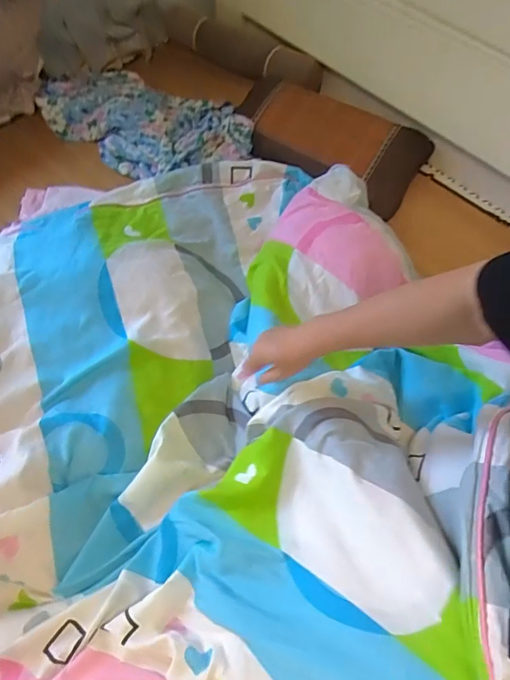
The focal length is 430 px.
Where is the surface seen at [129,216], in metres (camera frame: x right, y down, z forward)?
(-0.269, -0.266, 0.934)

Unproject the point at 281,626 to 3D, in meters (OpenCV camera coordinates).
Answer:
(0.032, 0.338, 0.512)

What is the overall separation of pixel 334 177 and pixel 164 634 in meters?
0.877

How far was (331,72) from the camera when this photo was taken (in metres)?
1.207

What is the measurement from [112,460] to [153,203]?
1.864 feet

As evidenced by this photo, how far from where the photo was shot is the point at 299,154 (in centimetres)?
116.6

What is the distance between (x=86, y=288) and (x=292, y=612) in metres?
0.593

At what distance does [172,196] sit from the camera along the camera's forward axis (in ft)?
3.222

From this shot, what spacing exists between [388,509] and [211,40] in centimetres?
132.8

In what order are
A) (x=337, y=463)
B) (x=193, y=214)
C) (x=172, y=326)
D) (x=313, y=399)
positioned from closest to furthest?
(x=337, y=463), (x=313, y=399), (x=172, y=326), (x=193, y=214)

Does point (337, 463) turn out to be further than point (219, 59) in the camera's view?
No

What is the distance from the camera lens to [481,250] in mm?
1064

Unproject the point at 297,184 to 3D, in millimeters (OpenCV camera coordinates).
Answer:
(99, -362, 1012)

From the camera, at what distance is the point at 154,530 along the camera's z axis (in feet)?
2.184

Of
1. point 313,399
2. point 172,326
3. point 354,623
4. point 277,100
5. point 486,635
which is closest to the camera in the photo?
point 486,635

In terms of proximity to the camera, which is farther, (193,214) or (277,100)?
(277,100)

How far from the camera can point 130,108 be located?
3.754ft

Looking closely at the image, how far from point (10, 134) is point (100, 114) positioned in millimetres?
305

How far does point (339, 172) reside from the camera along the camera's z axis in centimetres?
95.1

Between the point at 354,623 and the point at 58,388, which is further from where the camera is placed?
the point at 58,388

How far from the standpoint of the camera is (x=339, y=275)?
2.904 ft

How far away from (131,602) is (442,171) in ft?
3.806

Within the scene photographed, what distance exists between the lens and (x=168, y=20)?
3.952ft
